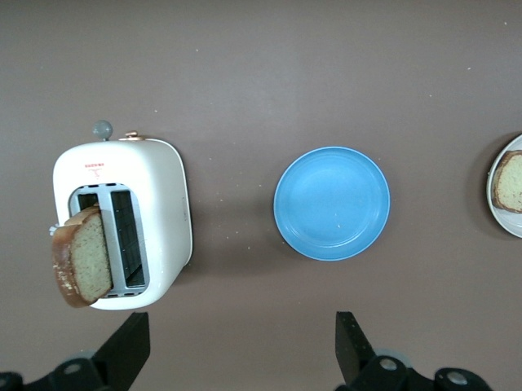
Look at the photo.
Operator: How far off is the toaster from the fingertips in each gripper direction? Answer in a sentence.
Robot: That's 0.153 meters to the left, 0.072 meters up and 0.231 meters forward.
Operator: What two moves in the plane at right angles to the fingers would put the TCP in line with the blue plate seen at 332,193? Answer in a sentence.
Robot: Correction is 0.129 meters to the right and 0.039 meters up.
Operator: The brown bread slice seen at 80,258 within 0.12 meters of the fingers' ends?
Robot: no
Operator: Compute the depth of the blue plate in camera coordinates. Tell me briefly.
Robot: 0.551 meters from the camera.
